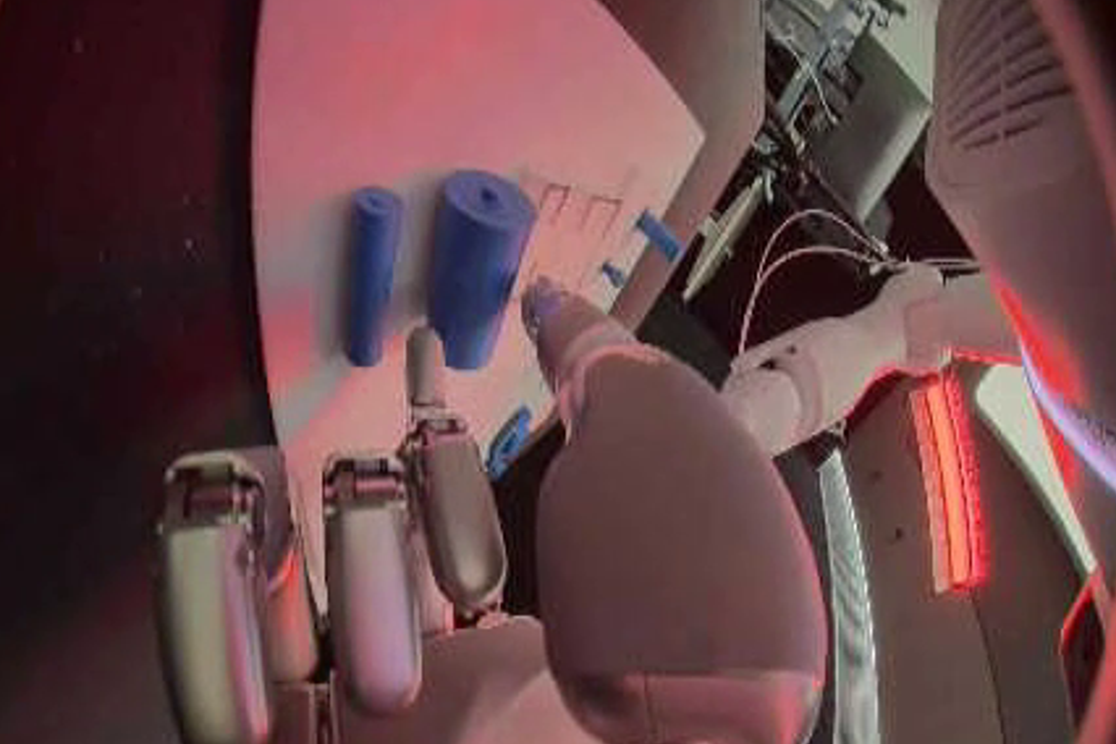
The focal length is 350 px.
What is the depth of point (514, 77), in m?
0.097
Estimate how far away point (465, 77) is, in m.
0.086
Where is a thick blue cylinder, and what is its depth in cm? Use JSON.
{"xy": [478, 263], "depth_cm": 10.7}
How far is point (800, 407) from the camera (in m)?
0.322
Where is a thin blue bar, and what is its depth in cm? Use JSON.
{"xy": [373, 268], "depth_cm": 9.3}
